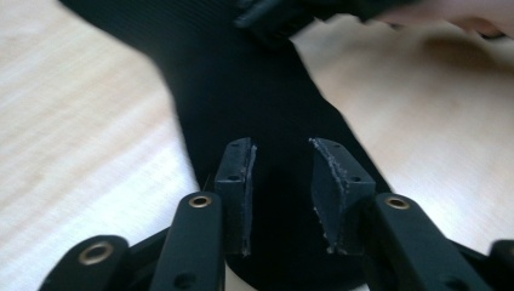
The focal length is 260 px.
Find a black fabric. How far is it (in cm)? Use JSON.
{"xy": [245, 91], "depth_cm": 14.8}
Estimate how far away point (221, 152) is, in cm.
11.7
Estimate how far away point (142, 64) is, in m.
0.157
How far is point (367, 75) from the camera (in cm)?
16.1
